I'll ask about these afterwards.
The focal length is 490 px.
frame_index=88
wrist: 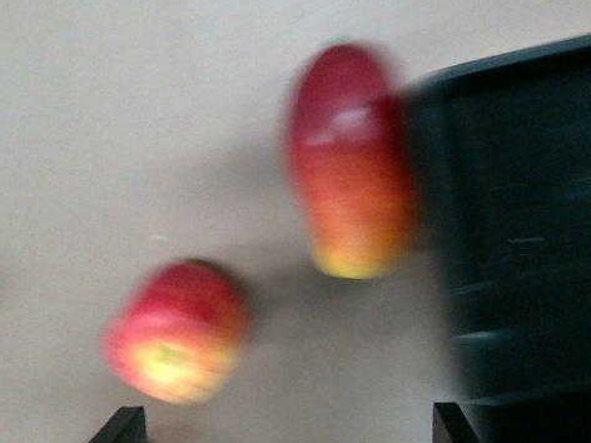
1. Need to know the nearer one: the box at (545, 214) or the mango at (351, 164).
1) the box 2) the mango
2
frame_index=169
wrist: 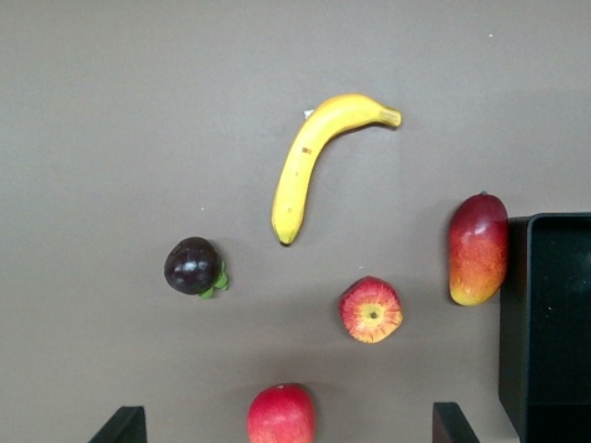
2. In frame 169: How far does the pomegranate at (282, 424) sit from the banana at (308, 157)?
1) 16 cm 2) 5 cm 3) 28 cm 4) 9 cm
3
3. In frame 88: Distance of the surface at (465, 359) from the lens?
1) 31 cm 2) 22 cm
1
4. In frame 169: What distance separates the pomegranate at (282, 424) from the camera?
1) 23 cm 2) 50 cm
2
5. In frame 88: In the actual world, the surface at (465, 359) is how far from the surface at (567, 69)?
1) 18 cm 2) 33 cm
1
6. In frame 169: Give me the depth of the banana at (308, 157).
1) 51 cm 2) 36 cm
1
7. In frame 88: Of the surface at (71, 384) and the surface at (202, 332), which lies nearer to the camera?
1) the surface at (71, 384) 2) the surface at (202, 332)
2
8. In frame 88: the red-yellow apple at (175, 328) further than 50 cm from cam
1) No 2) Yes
1
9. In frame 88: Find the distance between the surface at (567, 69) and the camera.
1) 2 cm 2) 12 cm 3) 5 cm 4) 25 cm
4
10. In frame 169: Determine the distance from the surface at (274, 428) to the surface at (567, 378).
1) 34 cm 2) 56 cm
1
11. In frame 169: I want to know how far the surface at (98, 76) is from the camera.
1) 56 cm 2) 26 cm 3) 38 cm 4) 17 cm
1
